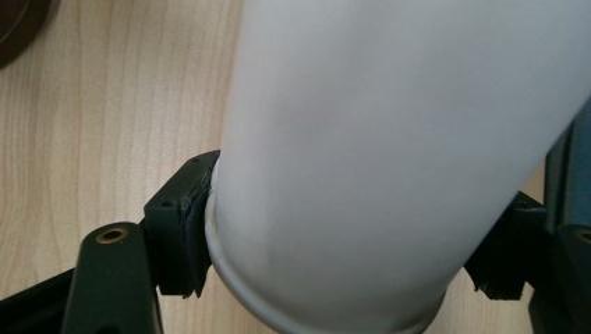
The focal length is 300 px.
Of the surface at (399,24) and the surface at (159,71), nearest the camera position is the surface at (399,24).
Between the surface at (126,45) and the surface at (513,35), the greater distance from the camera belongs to the surface at (126,45).
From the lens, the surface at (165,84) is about 15 cm away.
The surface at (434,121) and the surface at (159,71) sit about 14 cm from each other.
